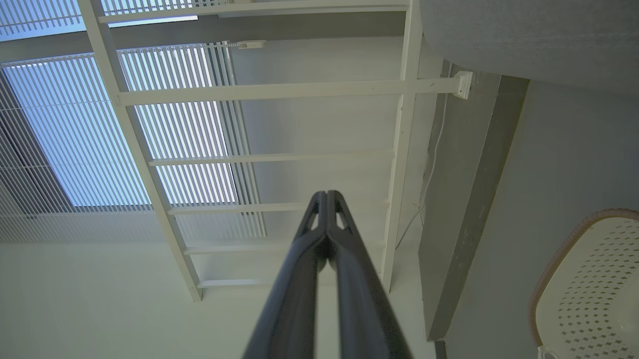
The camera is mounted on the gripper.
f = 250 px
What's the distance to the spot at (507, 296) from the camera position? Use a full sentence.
From the lens, the spot at (507, 296) is about 63.1 centimeters away.
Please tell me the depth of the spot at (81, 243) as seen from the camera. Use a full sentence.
The camera sees the spot at (81, 243) at a depth of 118.3 centimeters.
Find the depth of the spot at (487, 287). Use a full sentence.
From the lens, the spot at (487, 287) is about 70.9 centimeters away.
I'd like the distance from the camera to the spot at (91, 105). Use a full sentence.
The distance between the lens and the spot at (91, 105) is 92.5 centimeters.
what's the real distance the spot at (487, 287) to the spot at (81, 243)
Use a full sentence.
The 3D distance between the spot at (487, 287) and the spot at (81, 243) comes to 177.0 centimeters.
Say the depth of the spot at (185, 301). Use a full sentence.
Seen from the camera, the spot at (185, 301) lies at a depth of 106.4 centimeters.
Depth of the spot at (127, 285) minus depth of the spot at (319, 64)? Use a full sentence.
From the camera, the spot at (127, 285) is more distant than the spot at (319, 64) by 20.0 centimeters.
